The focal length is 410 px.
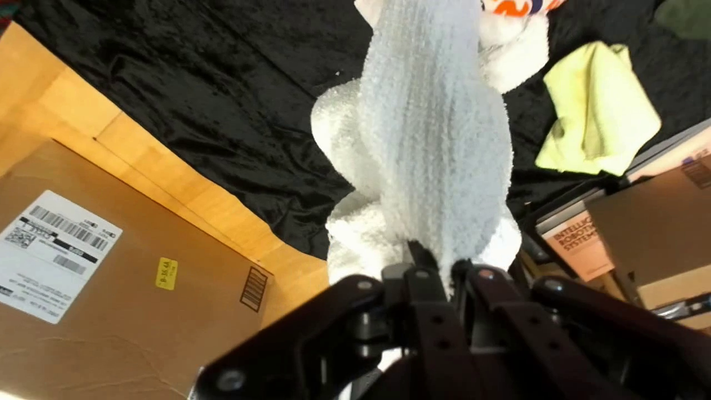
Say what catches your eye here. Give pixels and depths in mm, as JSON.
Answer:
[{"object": "white cloth", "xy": [436, 155], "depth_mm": 156}]

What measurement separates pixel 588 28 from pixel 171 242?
605 mm

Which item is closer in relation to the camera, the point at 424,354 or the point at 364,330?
the point at 424,354

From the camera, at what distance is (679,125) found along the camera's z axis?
0.507 metres

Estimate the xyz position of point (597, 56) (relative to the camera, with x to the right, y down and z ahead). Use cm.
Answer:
(24.8, -15.0, 41.9)

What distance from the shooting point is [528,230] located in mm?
1127

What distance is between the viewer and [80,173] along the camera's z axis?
1.848 feet

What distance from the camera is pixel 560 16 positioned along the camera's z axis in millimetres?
438

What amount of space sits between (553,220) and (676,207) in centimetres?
26.8

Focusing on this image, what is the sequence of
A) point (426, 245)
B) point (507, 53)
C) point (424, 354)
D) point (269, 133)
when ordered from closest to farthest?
point (424, 354), point (426, 245), point (507, 53), point (269, 133)

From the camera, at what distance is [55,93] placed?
0.525 meters

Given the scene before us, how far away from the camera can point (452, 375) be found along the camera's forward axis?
7.7 cm

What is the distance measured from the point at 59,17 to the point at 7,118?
194 mm

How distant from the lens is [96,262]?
19.86 inches

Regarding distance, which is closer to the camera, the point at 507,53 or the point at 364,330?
the point at 364,330

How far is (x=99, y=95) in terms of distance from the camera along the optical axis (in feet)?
1.710

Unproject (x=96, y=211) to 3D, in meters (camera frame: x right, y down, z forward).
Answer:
(-0.348, 0.013, 0.545)

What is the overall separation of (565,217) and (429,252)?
1063 millimetres
